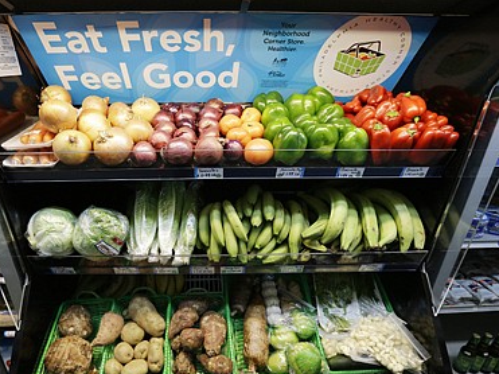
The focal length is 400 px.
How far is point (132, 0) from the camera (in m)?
1.147
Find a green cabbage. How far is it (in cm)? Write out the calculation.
Location: (100, 232)
Edge pixels: (74, 242), (128, 221)
Size in the image = sqrt((128 - 74)^2 + (242 - 221)^2) = 58 px
Physical size: about 17.2 cm
Depth = focal length * physical size / size in the image = 400 * 17.2 / 58 = 118.6 cm
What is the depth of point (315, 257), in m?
1.246
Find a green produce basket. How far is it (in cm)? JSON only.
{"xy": [241, 337], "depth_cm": 136.7}
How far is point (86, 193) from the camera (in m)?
1.407
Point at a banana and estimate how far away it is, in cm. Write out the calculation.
Location: (396, 214)
Edge pixels: (379, 189), (412, 241)
Size in the image = sqrt((412 - 379)^2 + (241 - 189)^2) = 62 px
Physical size: about 19.6 cm
Depth = focal length * physical size / size in the image = 400 * 19.6 / 62 = 126.5 cm
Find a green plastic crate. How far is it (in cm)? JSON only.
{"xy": [109, 349], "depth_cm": 131.5}
